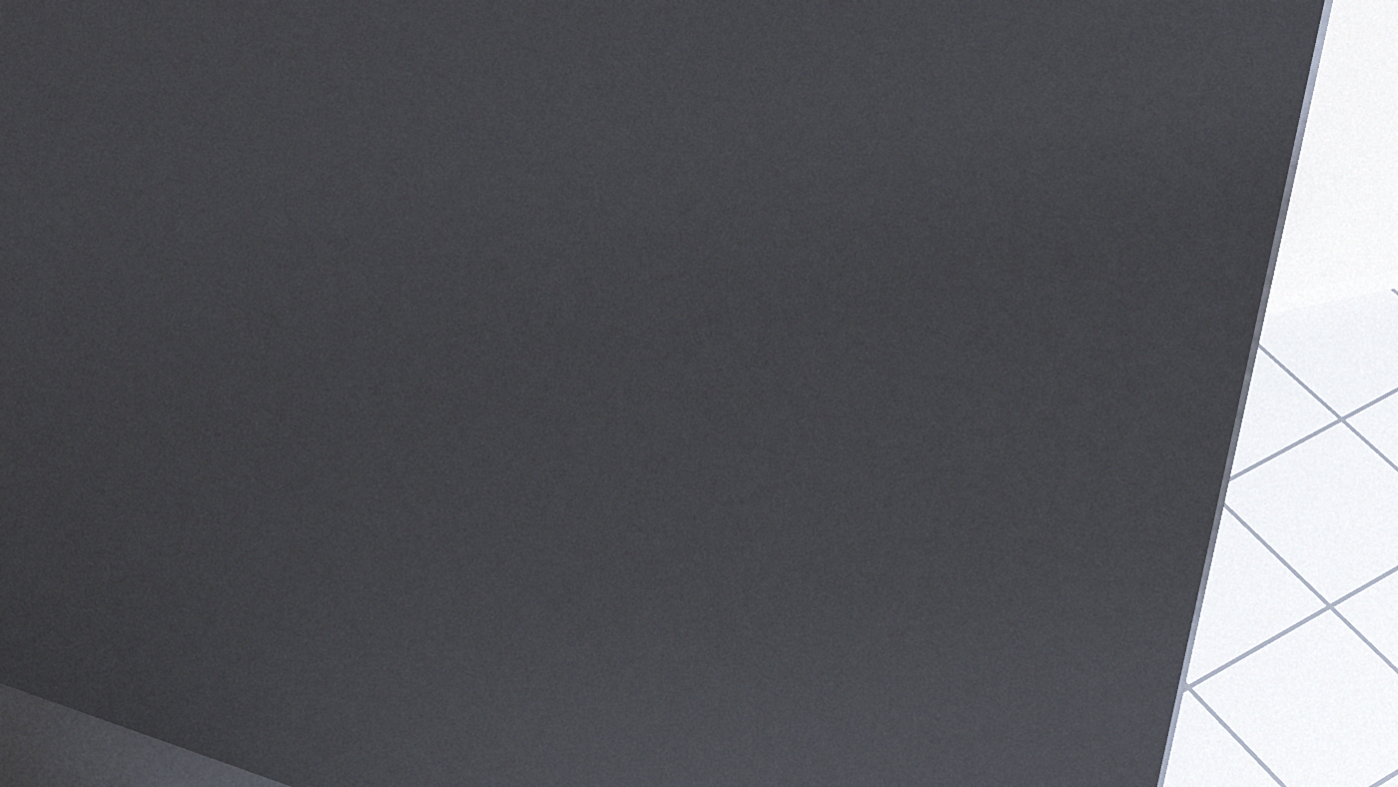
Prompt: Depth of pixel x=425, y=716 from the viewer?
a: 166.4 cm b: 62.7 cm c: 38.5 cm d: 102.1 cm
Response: c

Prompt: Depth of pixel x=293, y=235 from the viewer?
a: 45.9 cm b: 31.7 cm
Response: b

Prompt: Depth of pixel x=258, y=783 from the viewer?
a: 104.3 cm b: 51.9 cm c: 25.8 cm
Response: b

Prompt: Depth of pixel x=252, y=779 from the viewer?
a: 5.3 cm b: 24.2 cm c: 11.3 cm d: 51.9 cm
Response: d

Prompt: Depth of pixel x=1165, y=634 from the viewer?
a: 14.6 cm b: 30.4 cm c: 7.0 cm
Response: b

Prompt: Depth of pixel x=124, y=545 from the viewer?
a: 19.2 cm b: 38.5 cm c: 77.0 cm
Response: b

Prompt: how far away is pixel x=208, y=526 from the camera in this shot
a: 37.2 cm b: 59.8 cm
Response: a

